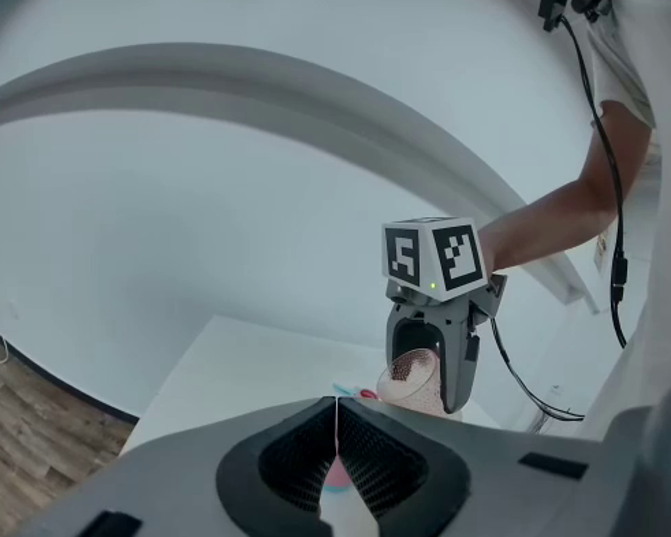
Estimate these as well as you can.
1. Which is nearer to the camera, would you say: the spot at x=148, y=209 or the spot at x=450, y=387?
The spot at x=450, y=387.
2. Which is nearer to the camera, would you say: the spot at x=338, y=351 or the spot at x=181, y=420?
The spot at x=181, y=420.
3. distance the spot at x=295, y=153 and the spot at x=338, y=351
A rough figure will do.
About 0.63 metres.
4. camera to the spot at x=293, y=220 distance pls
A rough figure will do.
About 0.63 metres.
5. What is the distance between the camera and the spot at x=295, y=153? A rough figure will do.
About 0.60 metres.
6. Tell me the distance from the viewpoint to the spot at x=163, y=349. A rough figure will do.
About 0.57 metres.
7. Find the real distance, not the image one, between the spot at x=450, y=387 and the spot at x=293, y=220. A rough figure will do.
About 0.58 metres.
